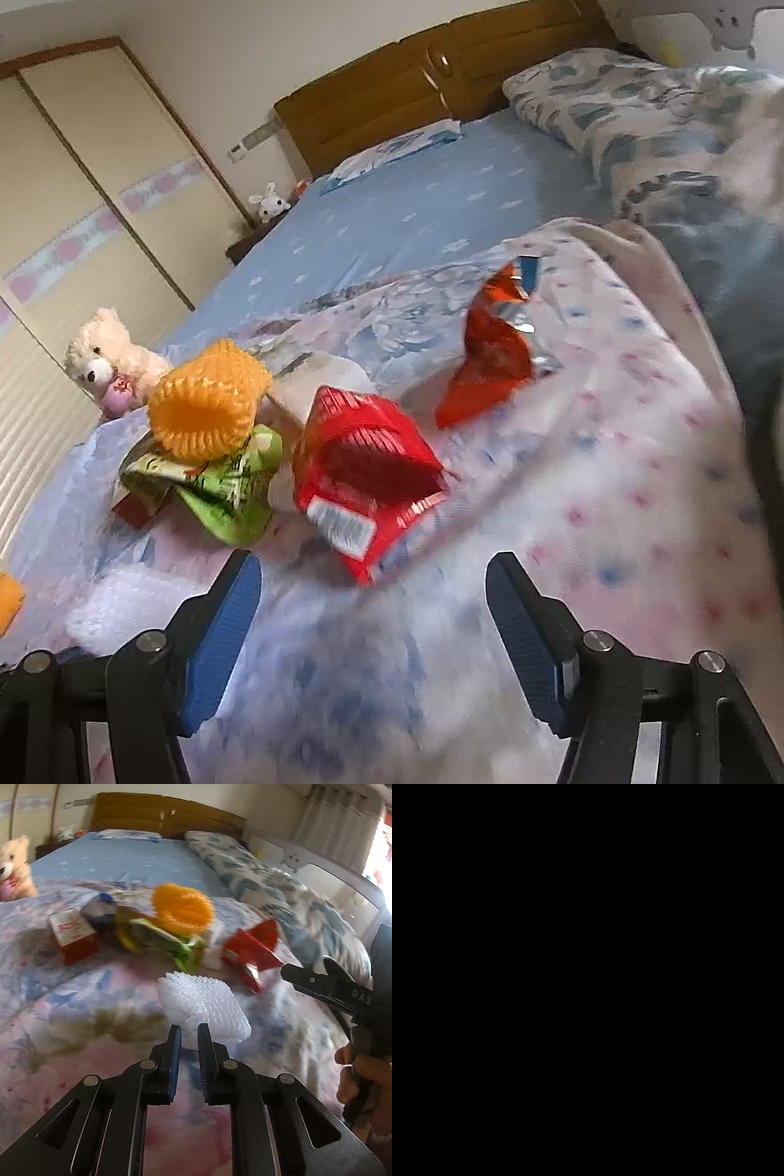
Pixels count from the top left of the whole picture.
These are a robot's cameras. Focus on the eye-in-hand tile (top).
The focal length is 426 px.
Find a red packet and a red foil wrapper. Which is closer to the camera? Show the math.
Red packet: at (361, 470), depth ≈ 17.5 cm
Red foil wrapper: at (492, 353), depth ≈ 19.7 cm
Depths: 17.5 < 19.7
Closer: red packet
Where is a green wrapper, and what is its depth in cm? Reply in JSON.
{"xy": [223, 492], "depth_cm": 23.0}
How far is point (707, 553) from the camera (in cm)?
10.6
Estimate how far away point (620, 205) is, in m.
0.27
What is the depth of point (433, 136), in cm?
139.9
